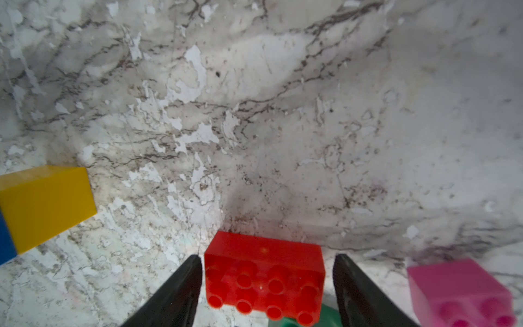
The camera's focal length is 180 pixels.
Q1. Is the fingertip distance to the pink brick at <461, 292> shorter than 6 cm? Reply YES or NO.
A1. NO

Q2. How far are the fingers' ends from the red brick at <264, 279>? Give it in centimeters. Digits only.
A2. 0.6

